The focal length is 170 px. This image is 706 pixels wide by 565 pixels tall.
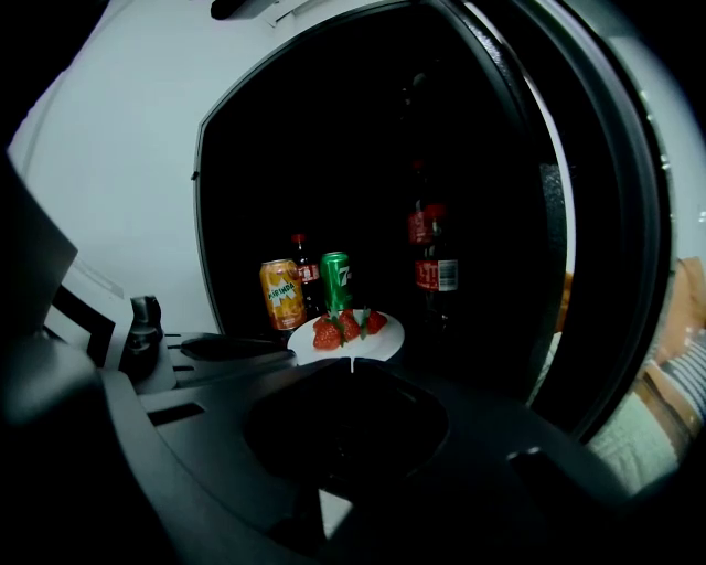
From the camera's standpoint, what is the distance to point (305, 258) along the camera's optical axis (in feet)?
0.995

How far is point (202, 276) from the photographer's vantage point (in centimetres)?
19.0

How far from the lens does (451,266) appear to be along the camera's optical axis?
14.8 centimetres

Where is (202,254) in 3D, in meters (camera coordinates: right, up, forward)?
(-0.207, 0.036, 0.180)

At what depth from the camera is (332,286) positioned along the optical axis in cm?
30.0

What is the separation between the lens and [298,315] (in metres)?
0.252

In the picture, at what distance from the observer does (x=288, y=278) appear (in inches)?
9.38

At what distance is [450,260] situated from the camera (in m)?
0.148

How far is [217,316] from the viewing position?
0.640 ft

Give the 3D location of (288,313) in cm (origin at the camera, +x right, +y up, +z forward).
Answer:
(-10.0, -5.1, 24.2)
